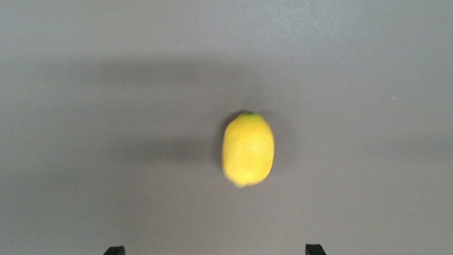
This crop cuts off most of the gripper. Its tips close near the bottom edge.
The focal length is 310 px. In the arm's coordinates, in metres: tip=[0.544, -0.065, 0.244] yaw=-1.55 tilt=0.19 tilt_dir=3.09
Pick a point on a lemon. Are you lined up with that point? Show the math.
Lemon: pixel (248, 141)
Spot straight below the gripper: (227, 138)
Gap right in the picture: about 0.024 m
Gap up in the picture: about 0.000 m
Picture right, in the arm's axes = (cos(yaw), sin(yaw)) = (cos(-1.55), sin(-1.55)) = (0.021, -1.000)
Picture up, in the arm's axes = (-sin(yaw), cos(yaw)) = (1.000, 0.021)
Move = gap right * picture right + gap up * picture up = 0.024 * (0.021, -1.000) + 0.000 * (1.000, 0.021) = (0.001, -0.024) m
Goal = tip + move = (0.544, -0.065) + (0.001, -0.024) = (0.545, -0.089) m
Distance to move = sqrt(0.001^2 + (-0.024)^2) = 0.024 m
Lined up (within 0.02 m)? 0.024 >= 0.02, so no
